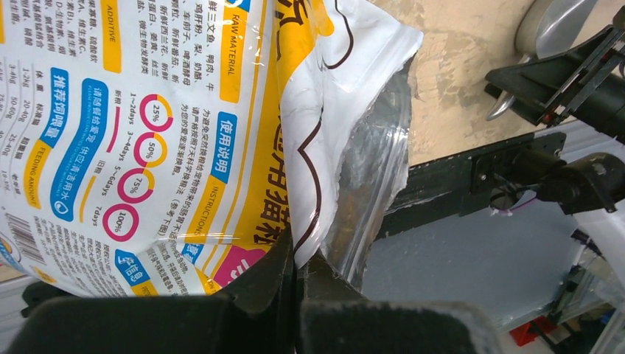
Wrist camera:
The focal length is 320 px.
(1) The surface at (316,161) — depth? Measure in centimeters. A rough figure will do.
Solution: It's about 10 cm away.
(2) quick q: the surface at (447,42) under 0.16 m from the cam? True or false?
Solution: false
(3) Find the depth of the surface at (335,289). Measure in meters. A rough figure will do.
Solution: 0.08 m.
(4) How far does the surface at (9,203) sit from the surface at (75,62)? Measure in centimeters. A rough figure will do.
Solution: Roughly 7 cm.
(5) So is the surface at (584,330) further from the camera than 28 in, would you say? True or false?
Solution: true
